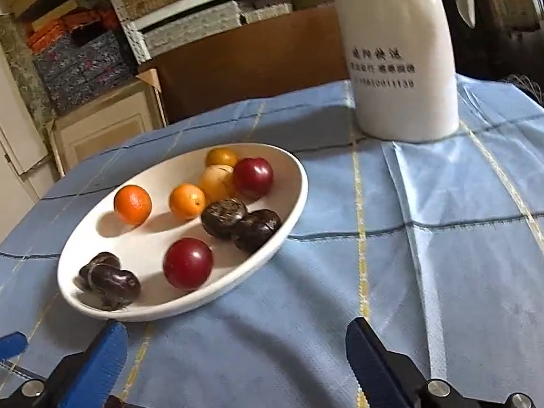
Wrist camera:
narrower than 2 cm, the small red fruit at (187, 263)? No.
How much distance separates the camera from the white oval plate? ~31.8 cm.
